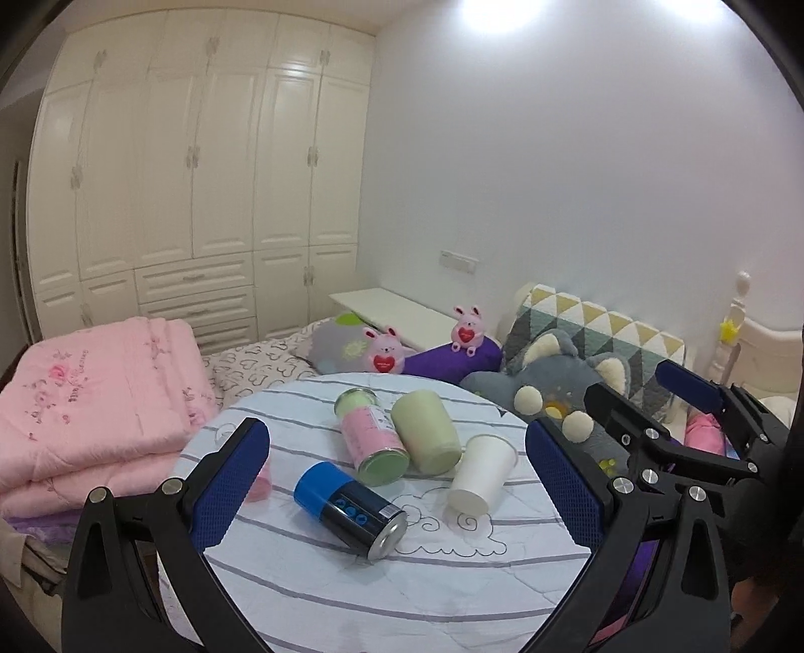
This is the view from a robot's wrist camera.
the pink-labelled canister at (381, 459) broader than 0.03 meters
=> Yes.
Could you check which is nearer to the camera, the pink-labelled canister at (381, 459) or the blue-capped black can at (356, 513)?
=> The blue-capped black can.
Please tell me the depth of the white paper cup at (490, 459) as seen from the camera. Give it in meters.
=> 0.328 meters.
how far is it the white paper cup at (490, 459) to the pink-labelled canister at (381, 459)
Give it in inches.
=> 5.0 inches.
